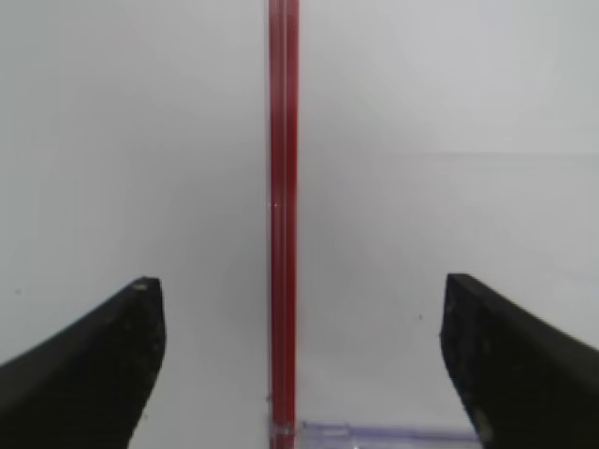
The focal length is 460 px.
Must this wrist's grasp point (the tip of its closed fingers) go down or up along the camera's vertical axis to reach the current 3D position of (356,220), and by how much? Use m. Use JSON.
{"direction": "up", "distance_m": 0.021}

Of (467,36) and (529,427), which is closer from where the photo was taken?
(529,427)

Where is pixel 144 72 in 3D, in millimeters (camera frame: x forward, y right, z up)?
(169, -57, 48)

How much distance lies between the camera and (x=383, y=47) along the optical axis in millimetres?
161

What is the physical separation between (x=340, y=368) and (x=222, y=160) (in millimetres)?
106

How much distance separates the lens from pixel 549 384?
74 millimetres

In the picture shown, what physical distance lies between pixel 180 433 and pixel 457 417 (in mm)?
130

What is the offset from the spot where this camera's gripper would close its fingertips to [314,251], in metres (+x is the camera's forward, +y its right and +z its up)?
(0.066, 0.004, 0.008)

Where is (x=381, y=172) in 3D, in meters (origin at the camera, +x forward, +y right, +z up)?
(0.175, 0.031, 0.012)

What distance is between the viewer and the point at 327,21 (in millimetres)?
160

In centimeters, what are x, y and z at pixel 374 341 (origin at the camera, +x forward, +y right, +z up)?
(20.0, 3.2, -6.0)

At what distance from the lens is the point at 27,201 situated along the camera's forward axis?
188 millimetres

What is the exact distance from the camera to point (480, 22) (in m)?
0.157

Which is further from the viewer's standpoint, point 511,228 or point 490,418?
point 511,228

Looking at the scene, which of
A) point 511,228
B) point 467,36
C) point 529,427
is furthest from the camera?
point 511,228

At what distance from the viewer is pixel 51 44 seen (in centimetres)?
16.8

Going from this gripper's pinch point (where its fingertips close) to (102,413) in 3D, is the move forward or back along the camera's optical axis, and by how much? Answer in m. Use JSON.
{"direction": "back", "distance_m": 0.033}

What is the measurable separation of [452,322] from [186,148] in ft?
0.377

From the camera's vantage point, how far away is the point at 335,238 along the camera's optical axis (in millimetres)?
185

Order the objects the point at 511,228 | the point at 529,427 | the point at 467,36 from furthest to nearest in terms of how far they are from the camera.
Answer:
the point at 511,228 → the point at 467,36 → the point at 529,427

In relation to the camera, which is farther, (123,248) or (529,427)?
(123,248)

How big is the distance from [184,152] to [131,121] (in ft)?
0.075

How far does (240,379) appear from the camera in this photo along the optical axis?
210 mm

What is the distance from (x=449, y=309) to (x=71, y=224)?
153mm

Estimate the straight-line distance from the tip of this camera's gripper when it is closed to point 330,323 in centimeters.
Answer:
8.1

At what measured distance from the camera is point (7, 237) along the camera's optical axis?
194 millimetres
